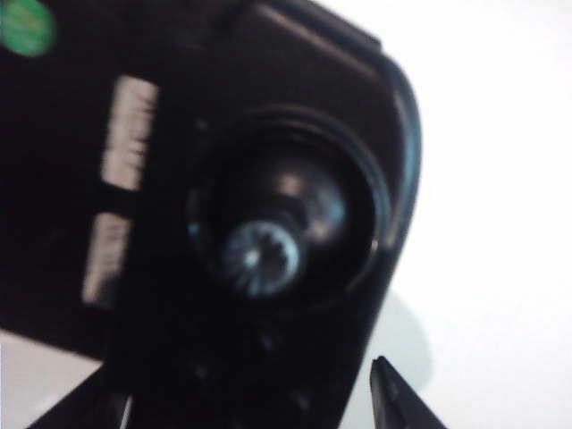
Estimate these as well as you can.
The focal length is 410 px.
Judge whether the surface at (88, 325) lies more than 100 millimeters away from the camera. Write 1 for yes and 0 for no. 0
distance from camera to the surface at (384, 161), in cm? ~6.2 centimeters
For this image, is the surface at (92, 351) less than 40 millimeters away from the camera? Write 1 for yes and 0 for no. 0
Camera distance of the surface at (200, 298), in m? ~0.069 meters
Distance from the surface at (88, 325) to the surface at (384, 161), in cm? ~6.5 centimeters
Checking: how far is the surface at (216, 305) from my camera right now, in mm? ~69 millimeters
